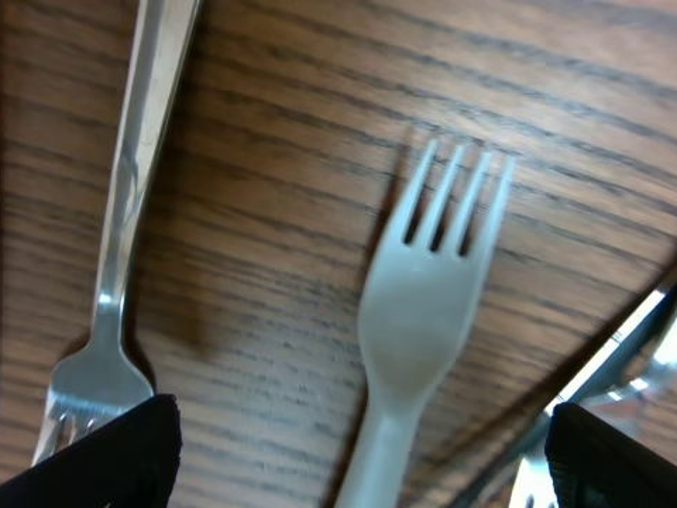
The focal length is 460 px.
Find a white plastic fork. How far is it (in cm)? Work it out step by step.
Location: (426, 282)
Edge pixels: (360, 312), (462, 343)
Apparent span = √((462 - 360)² + (343 - 312)²) = 107 px
Real span ≈ 2.6 cm
Depth = focal length · real span / apparent span = 460 · 2.6 / 107 = 11.2 cm
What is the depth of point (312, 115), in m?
0.095
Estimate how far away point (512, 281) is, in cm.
10.8
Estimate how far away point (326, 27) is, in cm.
9.0
